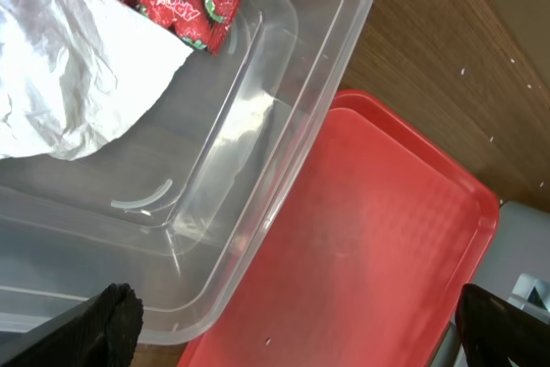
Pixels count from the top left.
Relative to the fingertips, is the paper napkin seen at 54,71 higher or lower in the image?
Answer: Higher
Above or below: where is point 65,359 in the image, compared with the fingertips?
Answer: Below
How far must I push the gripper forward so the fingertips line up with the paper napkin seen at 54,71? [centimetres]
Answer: Around 8.9 centimetres
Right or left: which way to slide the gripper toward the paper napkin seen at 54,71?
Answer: Left
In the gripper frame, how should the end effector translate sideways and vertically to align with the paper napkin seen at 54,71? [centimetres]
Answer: 11.3 centimetres to the left / 5.2 centimetres up
